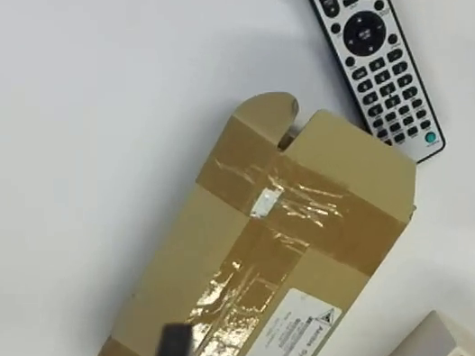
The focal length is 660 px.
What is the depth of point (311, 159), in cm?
45.4
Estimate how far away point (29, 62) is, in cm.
48.0
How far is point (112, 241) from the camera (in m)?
0.54
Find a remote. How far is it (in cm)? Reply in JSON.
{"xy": [367, 46], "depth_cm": 46.3}
